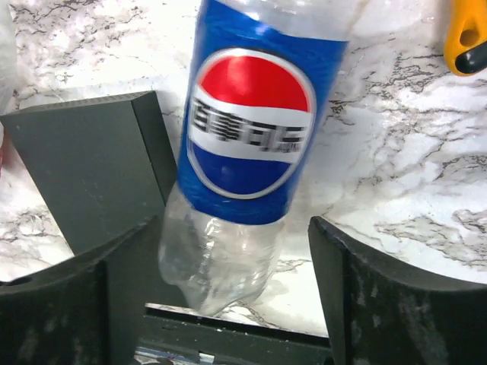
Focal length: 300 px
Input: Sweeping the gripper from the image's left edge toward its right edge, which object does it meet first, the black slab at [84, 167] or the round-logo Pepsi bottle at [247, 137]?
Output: The black slab.
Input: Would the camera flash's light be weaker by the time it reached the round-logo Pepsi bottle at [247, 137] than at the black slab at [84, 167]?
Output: No.
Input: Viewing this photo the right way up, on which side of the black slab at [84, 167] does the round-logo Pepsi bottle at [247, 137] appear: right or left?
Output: Right.
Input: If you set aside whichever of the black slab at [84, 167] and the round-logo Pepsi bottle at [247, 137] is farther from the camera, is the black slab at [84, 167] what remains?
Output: No.
